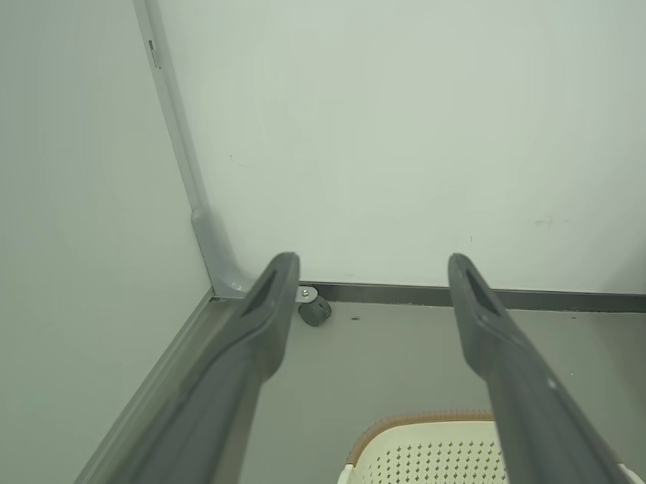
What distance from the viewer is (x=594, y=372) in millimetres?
608

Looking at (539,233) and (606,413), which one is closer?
(606,413)

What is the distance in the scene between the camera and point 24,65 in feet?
1.335

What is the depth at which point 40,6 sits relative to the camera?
1.373 ft

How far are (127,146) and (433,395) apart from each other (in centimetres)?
60.9

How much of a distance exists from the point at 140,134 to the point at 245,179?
18.8 cm

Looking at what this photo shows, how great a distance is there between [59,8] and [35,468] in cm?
50.9

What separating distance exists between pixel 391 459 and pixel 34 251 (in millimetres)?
469

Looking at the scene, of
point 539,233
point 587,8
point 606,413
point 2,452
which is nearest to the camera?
point 2,452

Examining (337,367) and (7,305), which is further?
(337,367)

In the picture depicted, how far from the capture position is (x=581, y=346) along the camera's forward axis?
0.658 meters

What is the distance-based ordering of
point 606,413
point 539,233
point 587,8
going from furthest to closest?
point 539,233 → point 606,413 → point 587,8

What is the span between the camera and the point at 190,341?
2.321 ft

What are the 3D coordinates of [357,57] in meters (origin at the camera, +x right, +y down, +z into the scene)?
(0.052, -0.279, 0.567)

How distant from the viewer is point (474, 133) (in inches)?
23.20

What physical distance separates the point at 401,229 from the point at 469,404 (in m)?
0.333

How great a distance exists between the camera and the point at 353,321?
0.776 metres

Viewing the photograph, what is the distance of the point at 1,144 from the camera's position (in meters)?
0.390

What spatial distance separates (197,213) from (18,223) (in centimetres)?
32.6

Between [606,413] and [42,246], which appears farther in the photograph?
[606,413]

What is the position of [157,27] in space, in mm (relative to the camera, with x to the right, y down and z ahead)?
(-246, -322, 591)

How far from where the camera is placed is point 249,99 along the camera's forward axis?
0.635 meters

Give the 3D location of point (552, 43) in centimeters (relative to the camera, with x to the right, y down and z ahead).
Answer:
(32.7, -28.6, 49.9)
